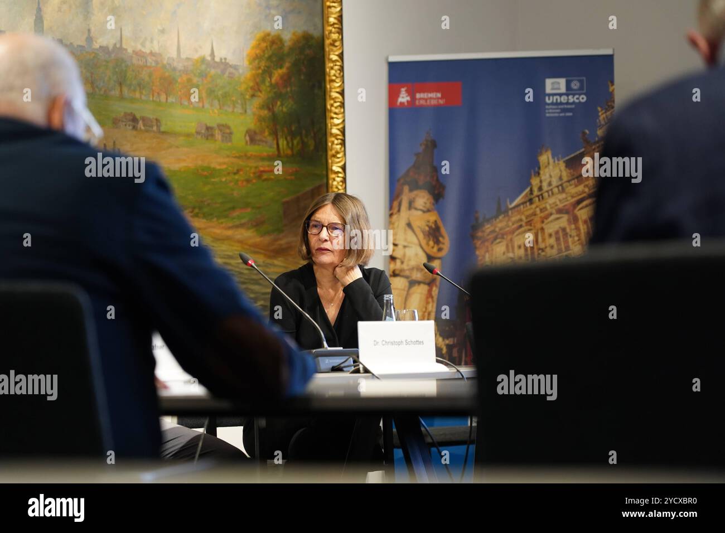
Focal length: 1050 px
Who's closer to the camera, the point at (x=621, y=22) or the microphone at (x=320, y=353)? the microphone at (x=320, y=353)
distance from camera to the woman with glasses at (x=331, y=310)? ~446 centimeters
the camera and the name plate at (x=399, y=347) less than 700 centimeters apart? yep
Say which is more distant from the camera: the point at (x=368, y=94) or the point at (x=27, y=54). the point at (x=368, y=94)
